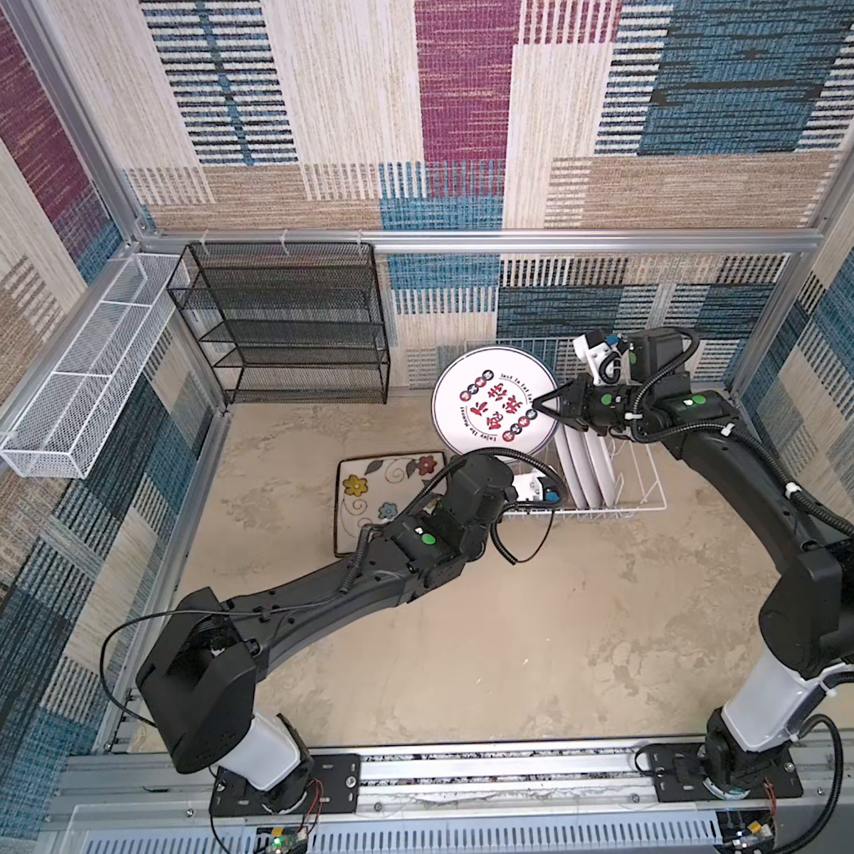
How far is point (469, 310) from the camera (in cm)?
111.4
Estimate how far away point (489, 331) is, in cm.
115.6
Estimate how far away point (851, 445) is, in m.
0.917
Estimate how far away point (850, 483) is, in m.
0.922
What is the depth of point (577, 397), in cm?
73.4
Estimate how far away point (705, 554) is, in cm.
96.9
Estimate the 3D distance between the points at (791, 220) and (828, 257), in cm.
9.3
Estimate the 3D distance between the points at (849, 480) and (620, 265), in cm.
55.3
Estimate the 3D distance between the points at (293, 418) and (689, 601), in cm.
87.4
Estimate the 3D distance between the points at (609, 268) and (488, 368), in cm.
38.5
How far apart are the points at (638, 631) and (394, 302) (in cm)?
76.0
